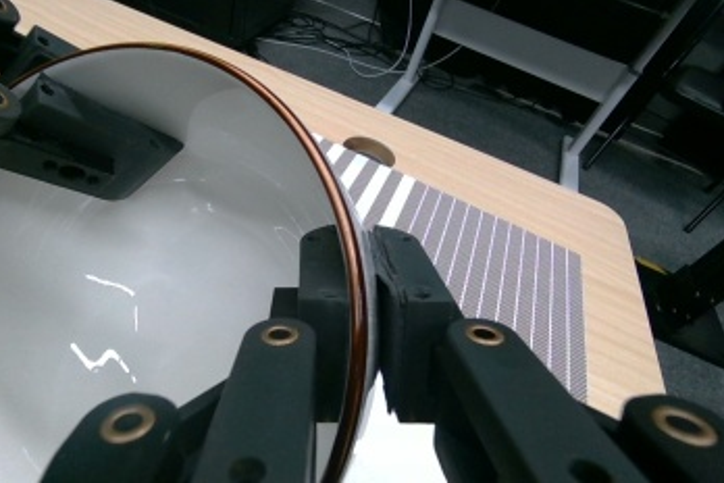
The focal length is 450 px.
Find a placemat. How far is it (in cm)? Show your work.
Pixel: (510, 273)
Endpoints: (335, 143), (584, 332)
Size in the image = sqrt((584 - 335)^2 + (332 - 143)^2) = 313 px
Actual size ≈ 24.5 cm
Depth = focal length * actual size / size in the image = 450 * 24.5 / 313 = 35.2 cm
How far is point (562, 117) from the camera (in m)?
2.125
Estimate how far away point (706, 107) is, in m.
1.607
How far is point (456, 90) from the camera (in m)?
2.134
